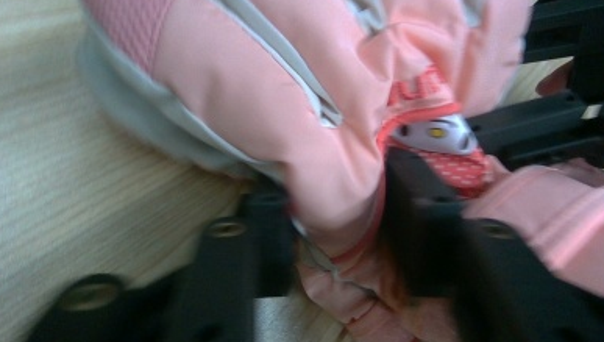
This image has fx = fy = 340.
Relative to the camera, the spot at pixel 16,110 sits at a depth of 9.6 centimetres.
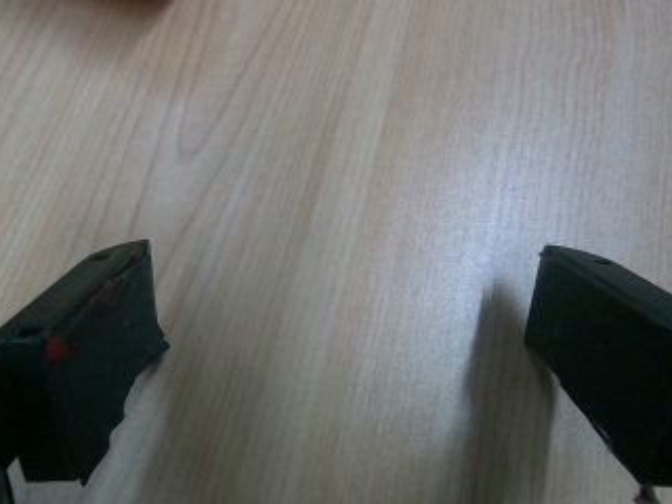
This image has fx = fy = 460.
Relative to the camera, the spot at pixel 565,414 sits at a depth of 10.0 centimetres.
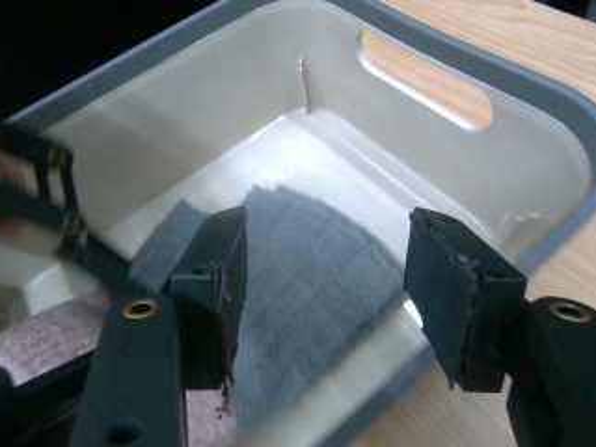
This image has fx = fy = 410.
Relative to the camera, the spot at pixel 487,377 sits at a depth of 7.7 centimetres.
